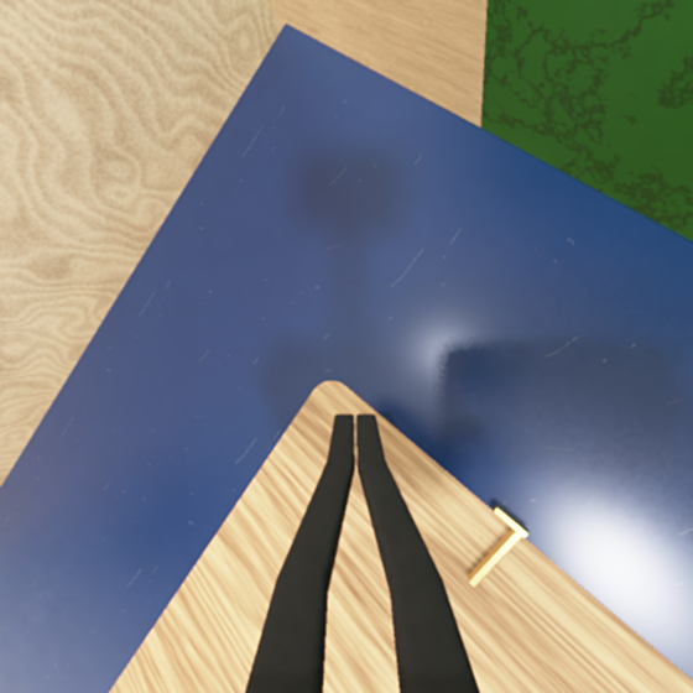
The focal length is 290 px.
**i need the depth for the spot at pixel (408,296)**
approximately 16.9 centimeters

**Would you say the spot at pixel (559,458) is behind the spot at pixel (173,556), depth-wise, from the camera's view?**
no

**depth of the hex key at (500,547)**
approximately 13.9 centimeters

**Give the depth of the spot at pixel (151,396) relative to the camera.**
approximately 25.2 centimeters

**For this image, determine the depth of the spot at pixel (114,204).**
approximately 26.7 centimeters

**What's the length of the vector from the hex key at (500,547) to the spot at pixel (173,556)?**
approximately 24.1 centimeters

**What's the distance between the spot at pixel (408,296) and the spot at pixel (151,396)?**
approximately 23.6 centimeters

